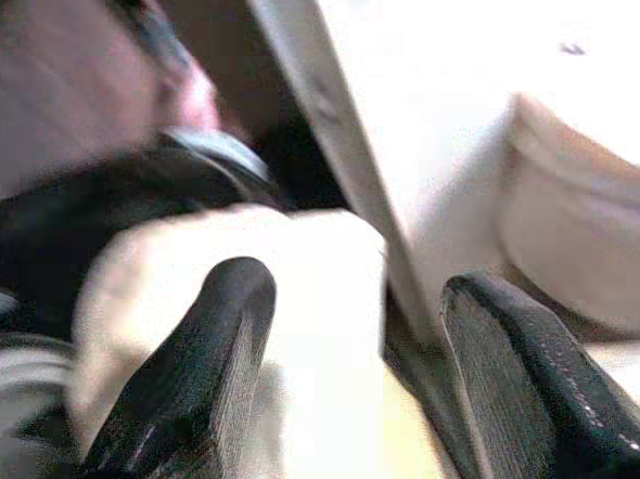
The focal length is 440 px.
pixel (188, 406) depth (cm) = 6.0
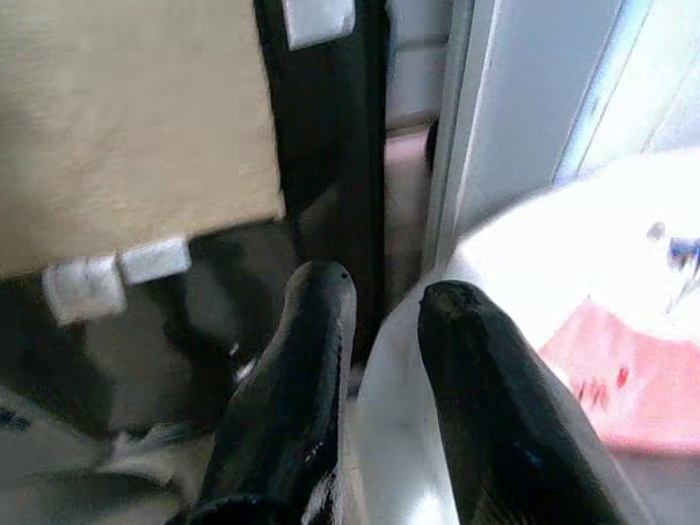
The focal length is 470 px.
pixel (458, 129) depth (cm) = 44.7
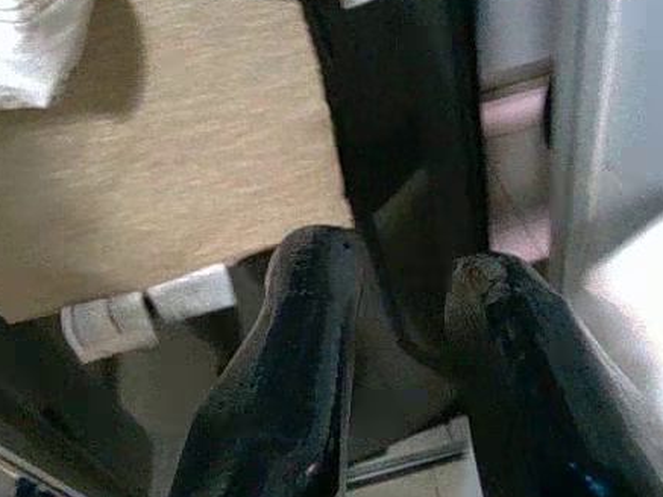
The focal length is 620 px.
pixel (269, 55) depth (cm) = 40.0
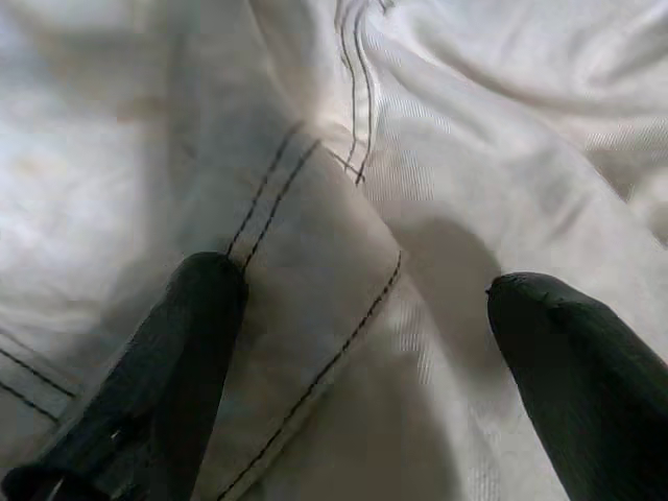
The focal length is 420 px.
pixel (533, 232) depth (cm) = 12.3
